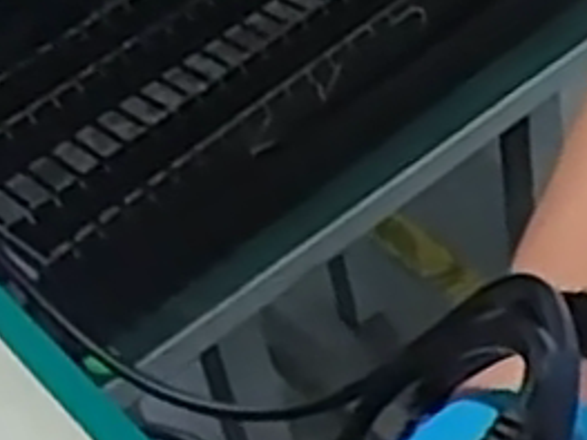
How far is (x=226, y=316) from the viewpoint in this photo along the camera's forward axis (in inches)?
27.46

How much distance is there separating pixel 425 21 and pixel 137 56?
0.154 metres

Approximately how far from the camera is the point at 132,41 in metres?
0.768

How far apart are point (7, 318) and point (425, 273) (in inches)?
38.13

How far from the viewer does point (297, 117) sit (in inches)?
28.29

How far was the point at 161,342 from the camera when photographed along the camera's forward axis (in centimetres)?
71.0

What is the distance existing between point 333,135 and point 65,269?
0.523ft

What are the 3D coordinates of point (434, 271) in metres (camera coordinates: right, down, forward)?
(0.128, 0.047, 1.292)

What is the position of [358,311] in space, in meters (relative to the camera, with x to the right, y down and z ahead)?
(0.058, 0.081, 1.265)

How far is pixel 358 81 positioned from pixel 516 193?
0.128 meters

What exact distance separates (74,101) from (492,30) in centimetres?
23.6

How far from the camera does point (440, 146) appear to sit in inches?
29.42

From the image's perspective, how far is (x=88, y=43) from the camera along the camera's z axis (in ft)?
2.502

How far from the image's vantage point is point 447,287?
4.287 ft

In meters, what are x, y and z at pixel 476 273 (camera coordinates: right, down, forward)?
(0.170, 0.050, 1.310)

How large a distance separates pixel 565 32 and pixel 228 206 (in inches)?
9.46

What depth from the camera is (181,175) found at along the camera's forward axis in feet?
2.245

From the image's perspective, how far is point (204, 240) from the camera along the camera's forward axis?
0.698 m
